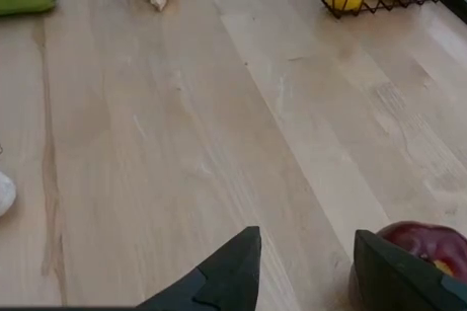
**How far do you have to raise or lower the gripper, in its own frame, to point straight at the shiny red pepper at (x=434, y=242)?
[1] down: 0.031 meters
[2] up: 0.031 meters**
[1] down: 0.031 meters

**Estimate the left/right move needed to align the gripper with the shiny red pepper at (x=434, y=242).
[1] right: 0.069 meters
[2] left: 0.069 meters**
[1] right: 0.069 meters

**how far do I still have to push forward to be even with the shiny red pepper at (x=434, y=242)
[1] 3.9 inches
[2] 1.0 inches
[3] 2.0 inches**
[3] 2.0 inches

